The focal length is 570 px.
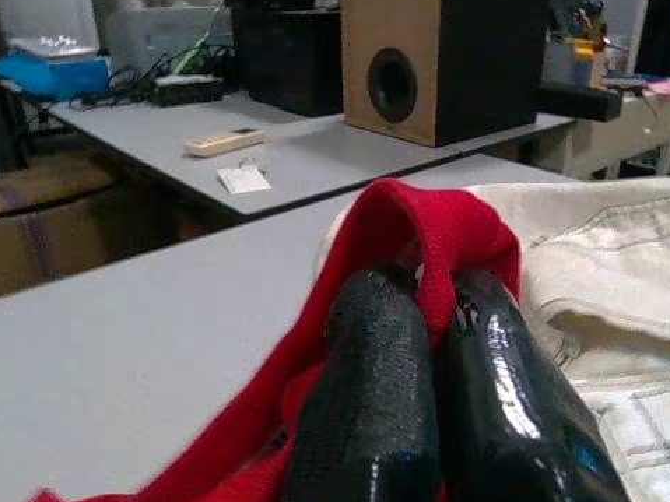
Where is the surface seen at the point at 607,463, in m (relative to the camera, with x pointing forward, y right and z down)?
(0.060, 0.030, 0.023)

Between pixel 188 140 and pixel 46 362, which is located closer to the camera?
pixel 46 362

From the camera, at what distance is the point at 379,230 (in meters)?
0.098

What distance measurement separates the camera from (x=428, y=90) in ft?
2.827

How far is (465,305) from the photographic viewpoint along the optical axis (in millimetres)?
75

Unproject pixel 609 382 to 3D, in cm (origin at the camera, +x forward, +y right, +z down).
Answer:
(25.6, 12.7, 6.1)

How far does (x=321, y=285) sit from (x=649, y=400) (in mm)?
207

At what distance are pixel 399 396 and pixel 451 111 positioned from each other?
85.7 centimetres

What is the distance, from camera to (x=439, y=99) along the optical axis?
854 mm

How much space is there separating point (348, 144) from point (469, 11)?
27.1cm

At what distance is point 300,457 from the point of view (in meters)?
0.061

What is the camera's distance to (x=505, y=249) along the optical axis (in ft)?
0.316

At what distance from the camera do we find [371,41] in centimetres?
93.2

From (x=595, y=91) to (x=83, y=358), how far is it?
949 millimetres

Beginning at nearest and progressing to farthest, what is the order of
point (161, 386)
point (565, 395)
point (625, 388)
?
1. point (565, 395)
2. point (625, 388)
3. point (161, 386)

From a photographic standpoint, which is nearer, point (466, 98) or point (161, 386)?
point (161, 386)

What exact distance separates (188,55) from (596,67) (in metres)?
0.895

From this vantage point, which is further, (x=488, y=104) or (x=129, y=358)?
(x=488, y=104)

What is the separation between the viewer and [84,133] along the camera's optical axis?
1041 millimetres

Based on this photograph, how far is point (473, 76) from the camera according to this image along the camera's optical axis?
0.859 meters

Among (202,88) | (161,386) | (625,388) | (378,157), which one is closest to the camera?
(625,388)

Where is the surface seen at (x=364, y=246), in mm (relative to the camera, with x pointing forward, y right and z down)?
(100, 5, -1)
